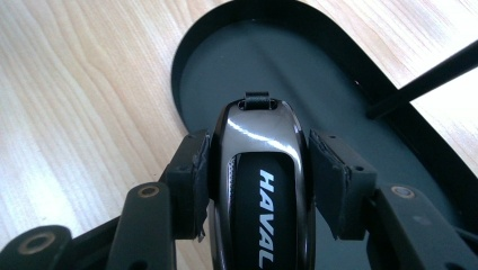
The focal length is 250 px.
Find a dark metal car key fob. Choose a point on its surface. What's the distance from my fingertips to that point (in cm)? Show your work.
Where the fingertips would meet: at (258, 149), depth ≈ 11.2 cm
Dark metal car key fob: at (260, 209), depth ≈ 8.3 cm
Ahead = object depth − fingertip depth = 8.3 − 11.2 = -2.9 cm
Right of the fingertips ≈ -0.1 cm
Down from the fingertips ≈ 1.9 cm
Straight-line distance = √(ahead² + right² + down²) = √((-2.9)² + (-0.1)² + 1.9²) = 3.5 cm
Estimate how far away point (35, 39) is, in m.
0.229
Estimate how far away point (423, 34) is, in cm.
24.0
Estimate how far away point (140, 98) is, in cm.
21.6
